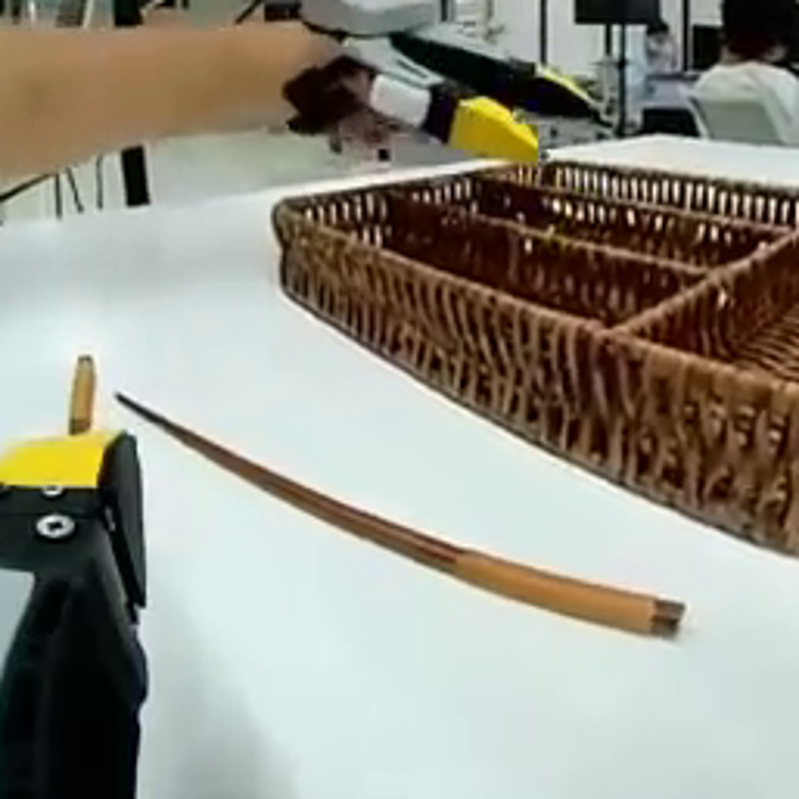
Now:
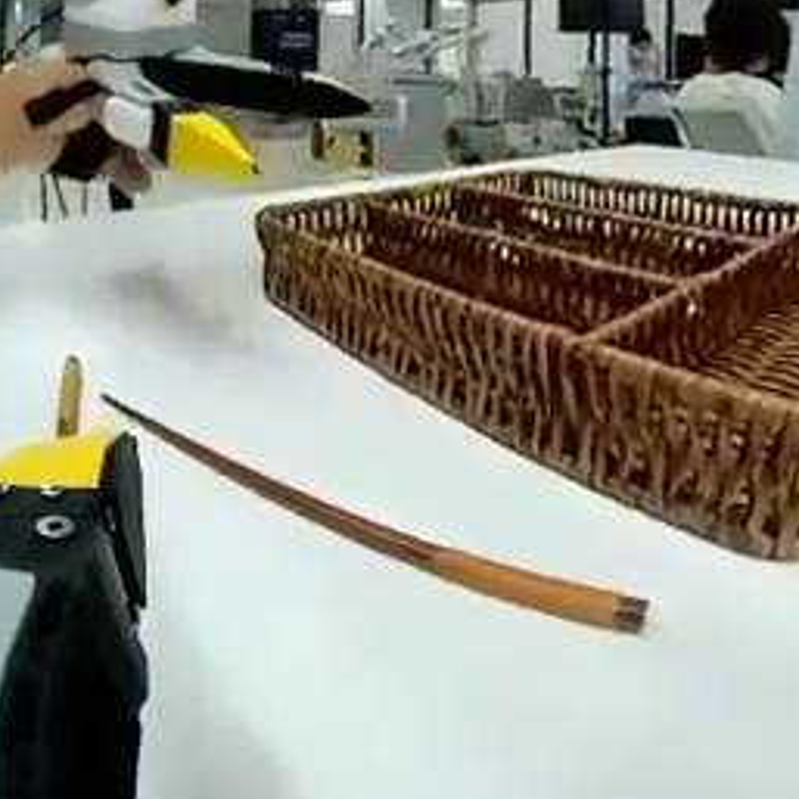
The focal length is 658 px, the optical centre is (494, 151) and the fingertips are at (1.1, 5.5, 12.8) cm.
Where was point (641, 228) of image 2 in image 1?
[666, 218]
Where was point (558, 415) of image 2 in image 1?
[587, 410]
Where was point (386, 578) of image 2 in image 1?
[404, 581]
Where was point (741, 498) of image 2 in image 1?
[778, 495]
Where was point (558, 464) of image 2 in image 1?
[586, 462]
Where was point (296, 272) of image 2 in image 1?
[315, 265]
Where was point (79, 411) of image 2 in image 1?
[91, 410]
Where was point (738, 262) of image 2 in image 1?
[767, 252]
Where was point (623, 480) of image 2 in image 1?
[655, 477]
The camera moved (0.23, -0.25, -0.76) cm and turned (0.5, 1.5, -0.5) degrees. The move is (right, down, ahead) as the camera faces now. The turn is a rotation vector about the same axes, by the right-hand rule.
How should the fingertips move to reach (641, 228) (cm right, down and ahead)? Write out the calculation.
Same point in image 1: (666, 218)
Lens distortion: small
Corrected for the turn = (666, 218) rotated by (-0.5, -1.5, 0.5) degrees = (647, 225)
Disparity in x = 647 - 641 = 6 px, too small to triangulate
Estimated depth ≈ 38.1 cm
Right of the camera ≈ 8.8 cm
Down from the camera ≈ 4.6 cm
From the fingertips = (right, down, depth) - fingertips = (8.8, 4.6, 38.1) - (1.1, 5.5, 12.8) = (7.7, -0.9, 25.3) cm
If I closed now, would that point be between the fingertips? no
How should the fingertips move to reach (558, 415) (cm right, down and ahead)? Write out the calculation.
Same point in image 1: (587, 410)
Lens distortion: too large to triangulate
Estimated depth ≈ 20.7 cm
Right of the camera ≈ 2.1 cm
Down from the camera ≈ 8.8 cm
From the fingertips = (right, down, depth) - fingertips = (2.1, 8.8, 20.7) - (1.1, 5.5, 12.8) = (1.0, 3.3, 7.9) cm
If I closed now, would that point be between the fingertips? no
